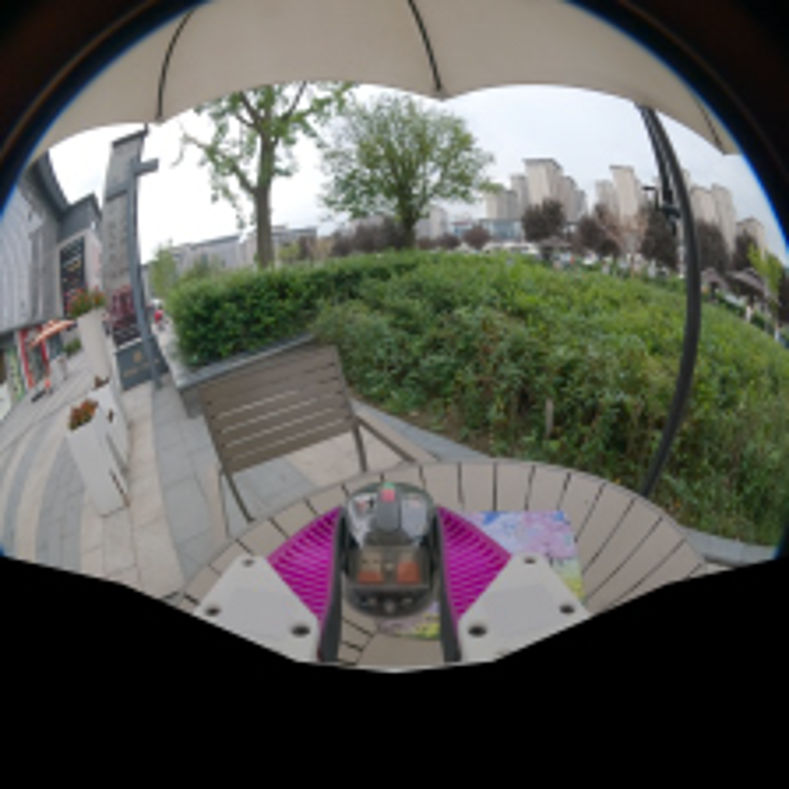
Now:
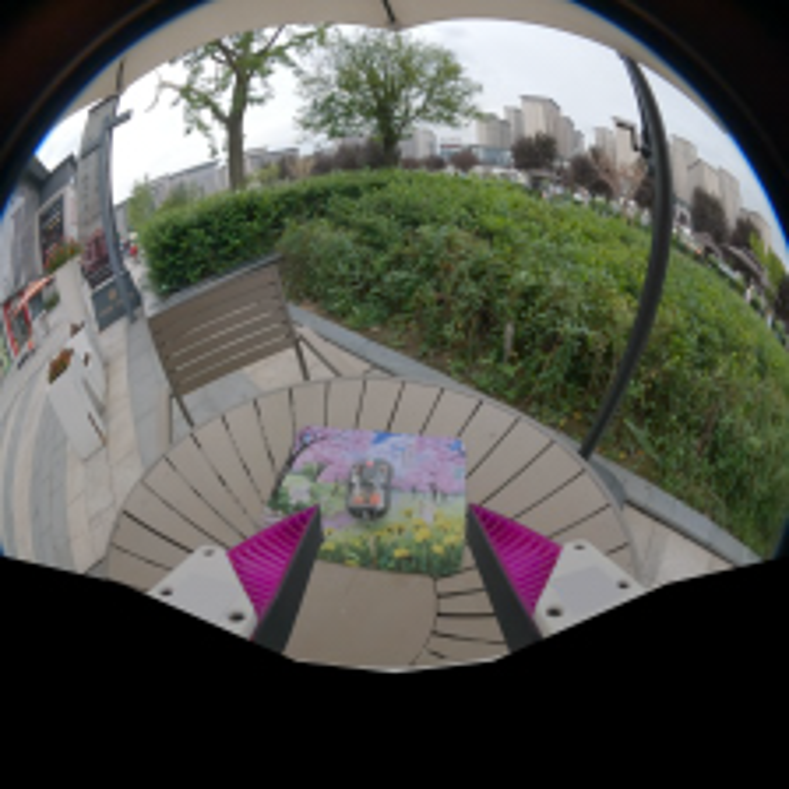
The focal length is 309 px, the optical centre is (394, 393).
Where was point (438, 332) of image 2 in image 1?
[480, 414]
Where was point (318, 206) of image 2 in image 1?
[348, 287]
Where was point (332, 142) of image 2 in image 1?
[351, 222]
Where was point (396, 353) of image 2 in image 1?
[437, 437]
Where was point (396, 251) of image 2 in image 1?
[431, 335]
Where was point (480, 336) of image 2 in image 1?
[521, 415]
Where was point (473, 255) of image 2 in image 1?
[511, 335]
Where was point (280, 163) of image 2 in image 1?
[300, 243]
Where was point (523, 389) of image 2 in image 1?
[566, 463]
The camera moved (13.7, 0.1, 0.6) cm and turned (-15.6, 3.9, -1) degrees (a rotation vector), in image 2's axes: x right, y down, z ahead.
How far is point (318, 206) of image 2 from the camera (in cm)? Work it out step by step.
Same point in image 1: (348, 287)
Lens distortion: too large to triangulate
Estimated depth ≈ 314.2 cm
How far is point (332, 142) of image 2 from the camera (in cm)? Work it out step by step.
Same point in image 1: (351, 222)
Lens distortion: too large to triangulate
Estimated depth ≈ 424.1 cm
